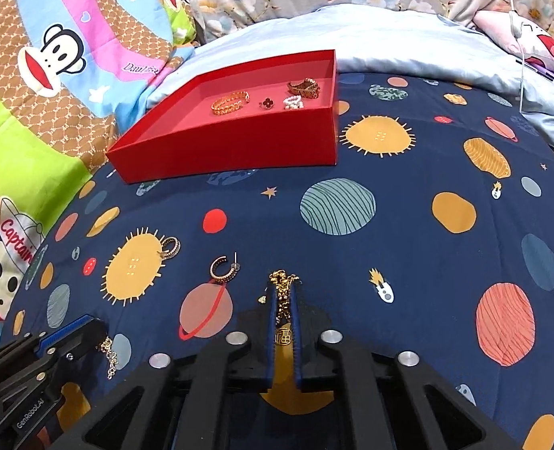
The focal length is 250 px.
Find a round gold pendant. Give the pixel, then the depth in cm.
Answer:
(282, 336), 11.5 cm

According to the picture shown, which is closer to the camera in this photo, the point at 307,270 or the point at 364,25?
the point at 307,270

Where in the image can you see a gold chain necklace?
(282,286)

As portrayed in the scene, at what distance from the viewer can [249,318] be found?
92 mm

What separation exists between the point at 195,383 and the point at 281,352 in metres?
0.061

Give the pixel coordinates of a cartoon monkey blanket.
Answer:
(42, 80)

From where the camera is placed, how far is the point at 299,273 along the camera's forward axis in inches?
5.33

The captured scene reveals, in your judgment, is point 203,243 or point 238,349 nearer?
point 238,349

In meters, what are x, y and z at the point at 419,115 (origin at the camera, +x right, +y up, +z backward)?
(0.151, 0.117, -0.214)

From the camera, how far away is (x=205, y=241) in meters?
0.168

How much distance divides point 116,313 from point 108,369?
43 millimetres

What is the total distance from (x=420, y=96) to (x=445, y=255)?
24.1 centimetres

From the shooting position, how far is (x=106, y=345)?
5.07 inches

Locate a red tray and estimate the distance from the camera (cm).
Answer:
[242, 144], 18.5 cm

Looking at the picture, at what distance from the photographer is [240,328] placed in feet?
0.286

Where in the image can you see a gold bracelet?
(230, 102)

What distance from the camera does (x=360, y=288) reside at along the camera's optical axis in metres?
0.121

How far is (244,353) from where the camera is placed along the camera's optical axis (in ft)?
0.248

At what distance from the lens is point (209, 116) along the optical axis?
0.323 metres

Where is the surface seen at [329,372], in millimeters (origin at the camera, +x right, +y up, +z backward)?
(16, -46, -66)

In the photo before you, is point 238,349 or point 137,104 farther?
point 137,104

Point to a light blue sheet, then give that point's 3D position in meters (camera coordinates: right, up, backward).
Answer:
(402, 40), at (0.277, 0.417, -0.386)

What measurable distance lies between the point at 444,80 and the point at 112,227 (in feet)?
1.631
